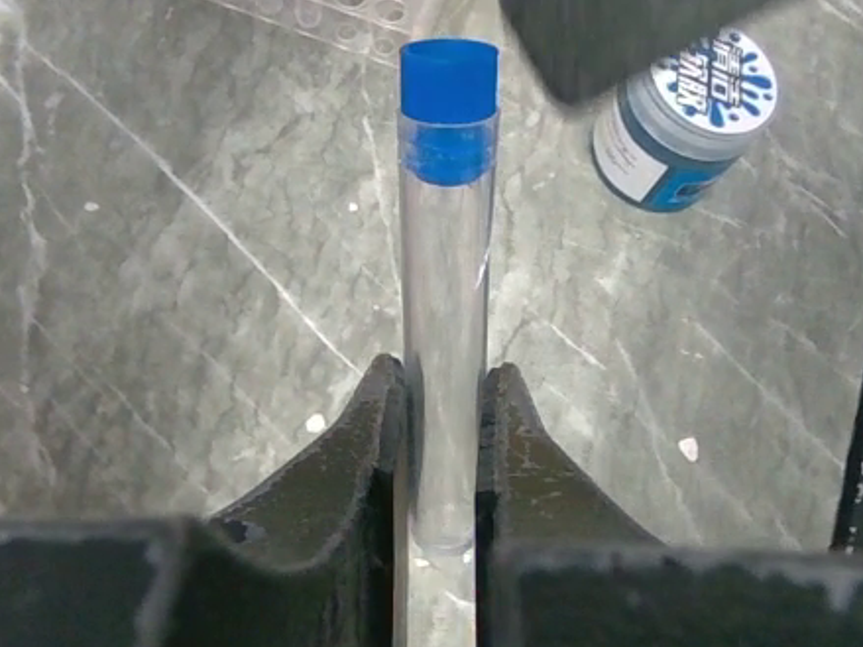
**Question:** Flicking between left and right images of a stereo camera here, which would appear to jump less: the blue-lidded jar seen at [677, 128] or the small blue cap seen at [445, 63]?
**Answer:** The blue-lidded jar.

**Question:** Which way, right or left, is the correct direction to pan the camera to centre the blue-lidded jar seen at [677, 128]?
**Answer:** Right.

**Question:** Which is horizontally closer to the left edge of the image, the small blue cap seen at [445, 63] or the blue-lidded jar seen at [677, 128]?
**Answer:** The small blue cap.

